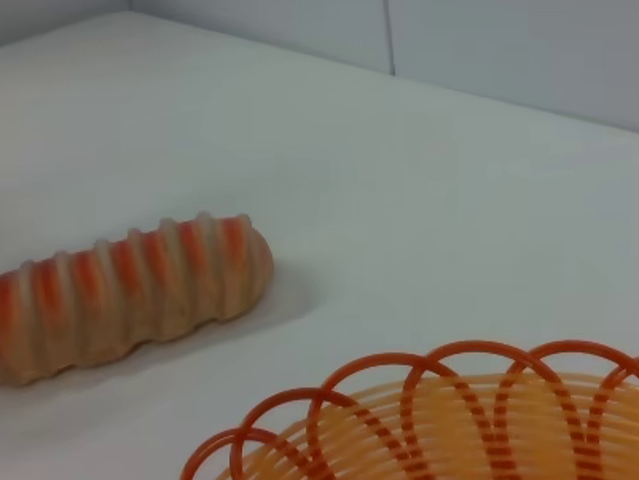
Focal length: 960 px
i need the depth for pixel (x=301, y=109)
In centimeters, please.
About 67.7 cm.
closer to camera: pixel (x=631, y=314) or pixel (x=496, y=157)?
Pixel (x=631, y=314).
Camera-to-pixel (x=217, y=51) range (centimeters)?
About 82.8 cm.
